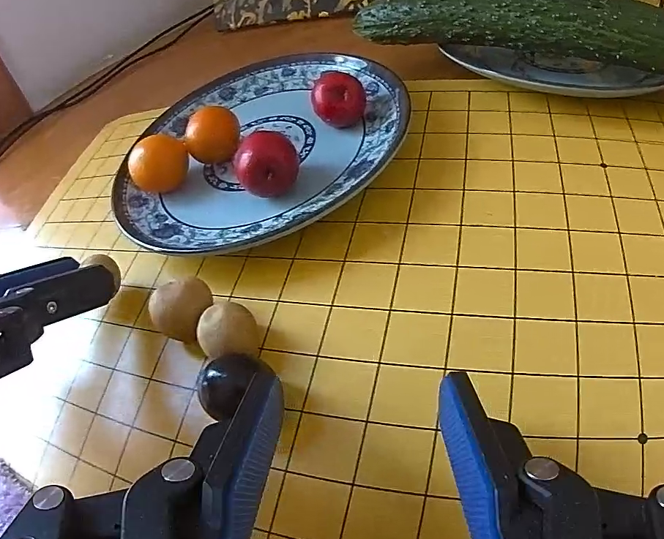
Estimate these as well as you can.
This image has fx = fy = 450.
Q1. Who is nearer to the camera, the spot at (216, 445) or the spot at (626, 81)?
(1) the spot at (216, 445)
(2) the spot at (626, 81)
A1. 1

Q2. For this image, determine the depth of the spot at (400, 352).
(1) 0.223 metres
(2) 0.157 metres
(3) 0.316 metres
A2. 2

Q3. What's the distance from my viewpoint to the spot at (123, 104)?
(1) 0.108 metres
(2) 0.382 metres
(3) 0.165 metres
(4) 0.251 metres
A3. 2

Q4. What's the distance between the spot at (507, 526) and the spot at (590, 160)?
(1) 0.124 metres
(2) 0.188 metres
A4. 2

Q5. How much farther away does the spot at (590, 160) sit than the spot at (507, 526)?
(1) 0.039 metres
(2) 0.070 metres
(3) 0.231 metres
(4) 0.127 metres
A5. 4

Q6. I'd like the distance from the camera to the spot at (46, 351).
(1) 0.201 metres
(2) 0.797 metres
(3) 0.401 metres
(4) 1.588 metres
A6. 1

